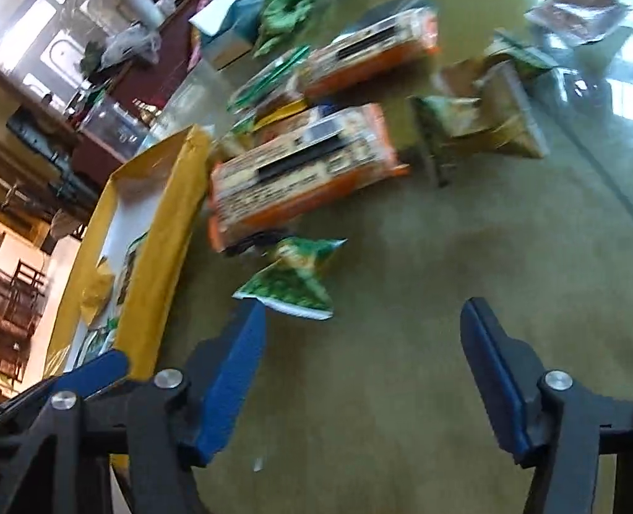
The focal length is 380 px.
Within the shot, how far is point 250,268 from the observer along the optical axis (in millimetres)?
307

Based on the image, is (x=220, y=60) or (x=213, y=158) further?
(x=220, y=60)

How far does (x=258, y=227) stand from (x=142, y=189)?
300mm

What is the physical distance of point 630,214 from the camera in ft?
0.473

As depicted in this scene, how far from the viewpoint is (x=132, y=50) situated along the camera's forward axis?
1.173 m

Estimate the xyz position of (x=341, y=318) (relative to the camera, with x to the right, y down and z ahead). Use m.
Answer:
(0.015, 0.038, 0.236)

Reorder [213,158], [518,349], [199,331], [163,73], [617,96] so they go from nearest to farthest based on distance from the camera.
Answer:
[518,349] → [617,96] → [213,158] → [199,331] → [163,73]

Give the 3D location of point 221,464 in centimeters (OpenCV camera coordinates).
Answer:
(-7.3, 15.4, 24.5)

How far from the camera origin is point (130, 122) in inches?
23.79

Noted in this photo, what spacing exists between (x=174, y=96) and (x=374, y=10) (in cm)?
43.0

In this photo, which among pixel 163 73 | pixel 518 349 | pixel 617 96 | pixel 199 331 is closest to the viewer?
pixel 518 349

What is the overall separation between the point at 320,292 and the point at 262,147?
0.112 metres

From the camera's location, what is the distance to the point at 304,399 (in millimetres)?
228

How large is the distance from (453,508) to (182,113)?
593mm

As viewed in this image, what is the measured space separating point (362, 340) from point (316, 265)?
0.056m

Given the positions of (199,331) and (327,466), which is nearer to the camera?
(327,466)

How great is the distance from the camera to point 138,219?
41.7 centimetres

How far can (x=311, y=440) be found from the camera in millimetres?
213

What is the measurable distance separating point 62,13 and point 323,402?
1702 mm

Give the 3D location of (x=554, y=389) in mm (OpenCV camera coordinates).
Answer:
(47, 29, 63)

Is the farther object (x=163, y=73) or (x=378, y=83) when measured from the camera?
(x=163, y=73)

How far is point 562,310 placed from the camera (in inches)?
6.08

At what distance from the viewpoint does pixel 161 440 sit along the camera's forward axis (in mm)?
62
